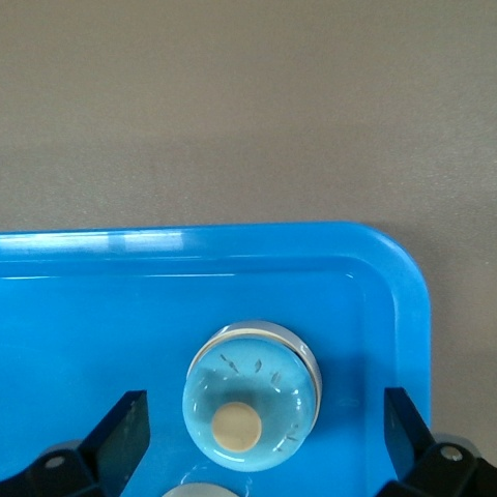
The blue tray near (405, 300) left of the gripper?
no
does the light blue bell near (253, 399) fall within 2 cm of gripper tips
yes
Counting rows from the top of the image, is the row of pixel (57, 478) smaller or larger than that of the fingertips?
larger
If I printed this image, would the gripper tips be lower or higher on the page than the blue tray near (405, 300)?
lower
